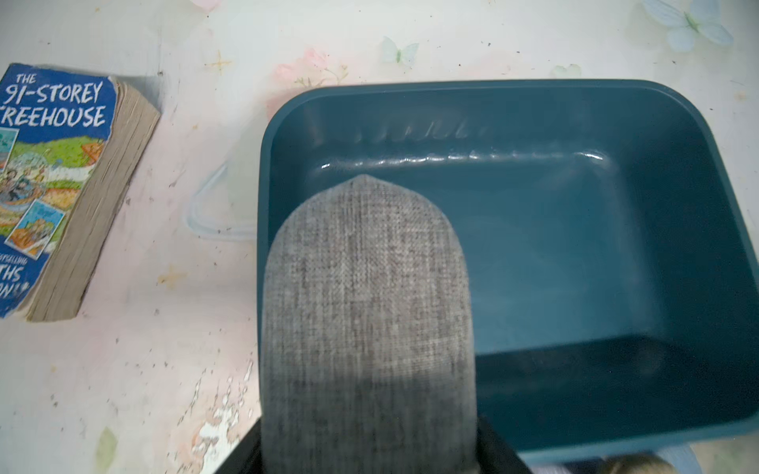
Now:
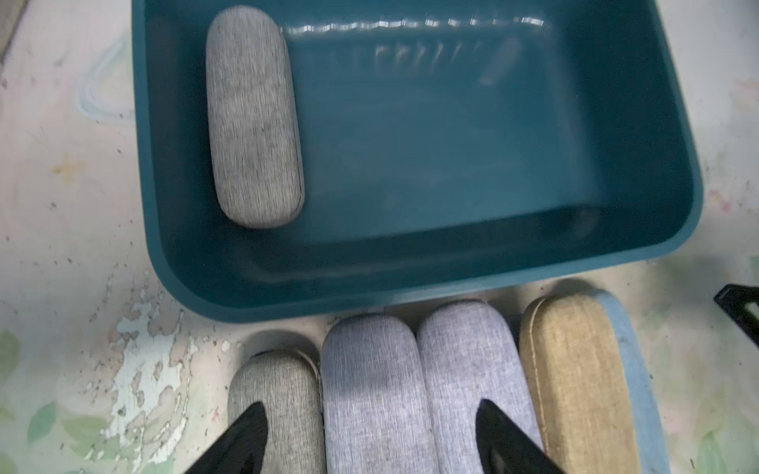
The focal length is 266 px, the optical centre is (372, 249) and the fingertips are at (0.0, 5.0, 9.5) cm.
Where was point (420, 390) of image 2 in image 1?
out of view
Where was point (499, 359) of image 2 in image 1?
out of view
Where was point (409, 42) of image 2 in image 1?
[474, 171]
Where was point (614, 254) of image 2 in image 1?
[700, 430]
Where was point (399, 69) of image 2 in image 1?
[466, 197]
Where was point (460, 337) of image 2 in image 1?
out of view
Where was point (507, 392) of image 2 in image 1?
out of view
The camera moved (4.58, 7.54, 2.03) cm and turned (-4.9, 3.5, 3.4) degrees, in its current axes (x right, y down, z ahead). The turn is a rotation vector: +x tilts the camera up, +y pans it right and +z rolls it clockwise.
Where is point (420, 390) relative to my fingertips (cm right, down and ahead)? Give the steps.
Same point in image 1: out of view, so can't triangulate
Depth by eye ~ 15.4 cm
Right of the camera ~ 2.8 cm
Down from the camera ~ 7.6 cm
Offset = (right, down, depth) - fingertips = (2.8, 7.6, 15.4) - (0.0, 5.0, 9.5) = (2.8, 2.6, 5.9) cm
Between the fingers? no
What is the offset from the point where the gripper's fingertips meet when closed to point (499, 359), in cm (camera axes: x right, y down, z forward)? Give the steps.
Same point in image 1: out of view, so can't triangulate
Depth by eye ~ 15.6 cm
Right of the camera ~ 7.5 cm
Down from the camera ~ 6.0 cm
Offset = (right, down, depth) - fingertips = (7.5, 6.0, 15.6) - (0.0, 5.0, 9.5) = (7.5, 1.0, 6.1) cm
Between the fingers? no
